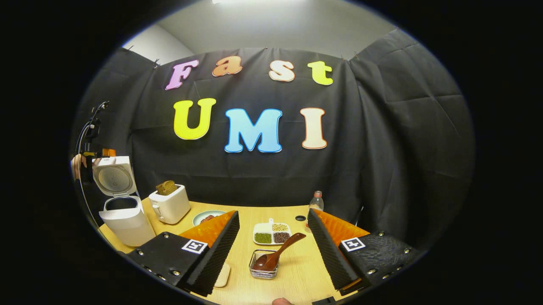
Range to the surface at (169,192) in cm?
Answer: Its depth is about 47.3 cm.
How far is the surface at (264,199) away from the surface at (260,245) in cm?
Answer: It's about 42.2 cm.
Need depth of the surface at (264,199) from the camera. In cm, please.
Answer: About 81.4 cm.
